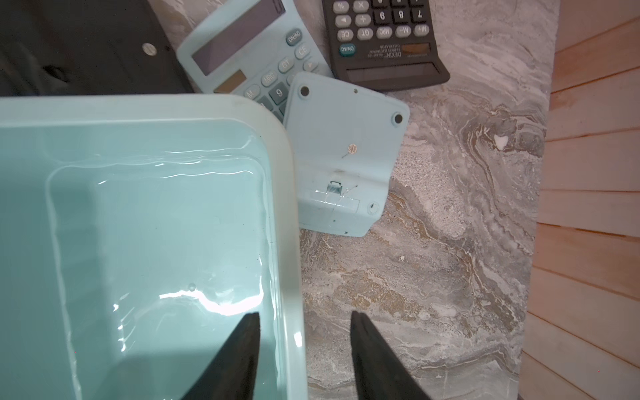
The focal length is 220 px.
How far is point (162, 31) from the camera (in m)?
0.202
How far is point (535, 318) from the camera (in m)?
0.352
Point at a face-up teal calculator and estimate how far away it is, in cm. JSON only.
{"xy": [243, 54], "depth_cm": 21.6}
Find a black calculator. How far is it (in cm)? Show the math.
Location: (383, 47)
Edges: (329, 45), (436, 45)
Apparent size = 436 - 329 = 107 px
Physical size ~ 12.1 cm
Depth = focal length * physical size / apparent size = 220 * 12.1 / 107 = 24.9 cm
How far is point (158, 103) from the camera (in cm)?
10.4
